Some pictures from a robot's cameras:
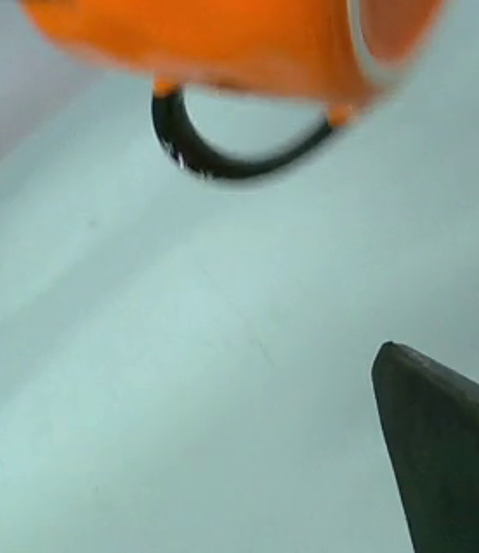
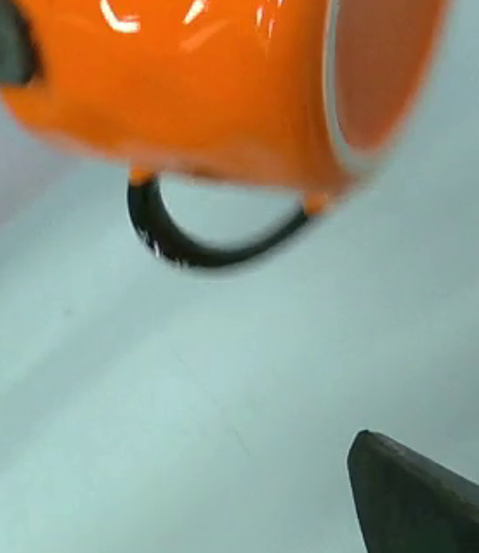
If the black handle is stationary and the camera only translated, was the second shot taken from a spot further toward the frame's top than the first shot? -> Yes
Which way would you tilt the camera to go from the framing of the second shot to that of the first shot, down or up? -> Down
